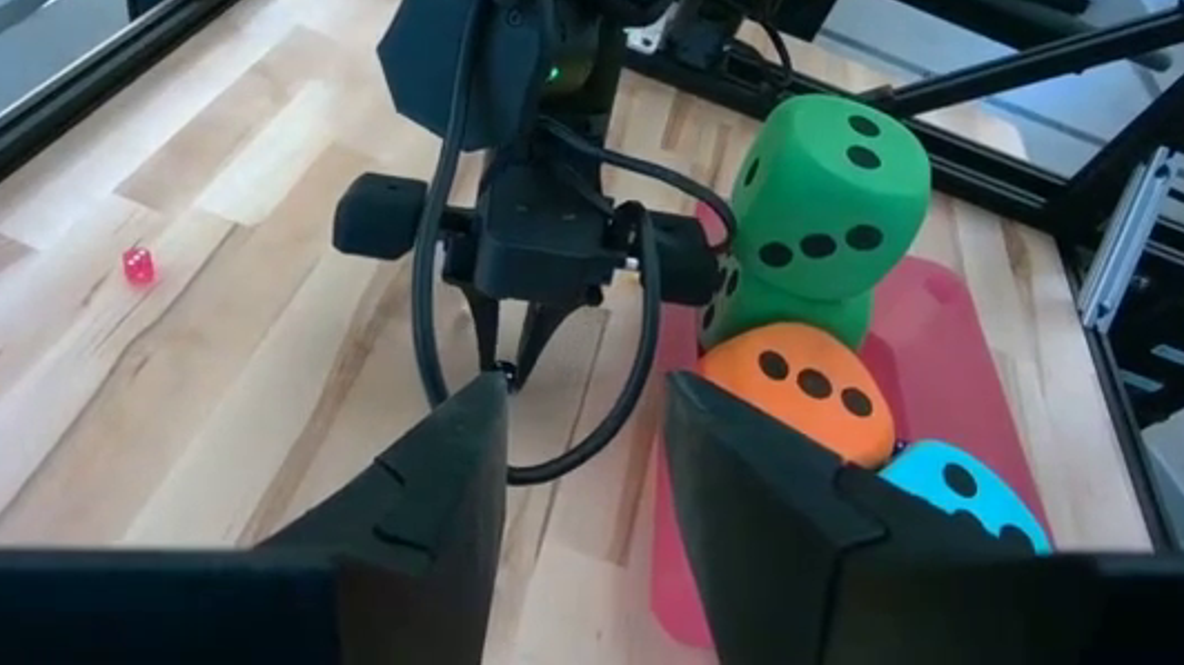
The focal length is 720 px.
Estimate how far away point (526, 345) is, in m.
0.381
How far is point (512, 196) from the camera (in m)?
0.305
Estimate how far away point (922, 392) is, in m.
0.462
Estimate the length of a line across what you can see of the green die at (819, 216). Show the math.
Real span: about 10.0 cm
Edge pixels: (784, 288), (874, 109)
Span in pixels = sqrt((874 - 784)^2 + (288 - 109)^2) = 200 px
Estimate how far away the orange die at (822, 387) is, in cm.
34.0
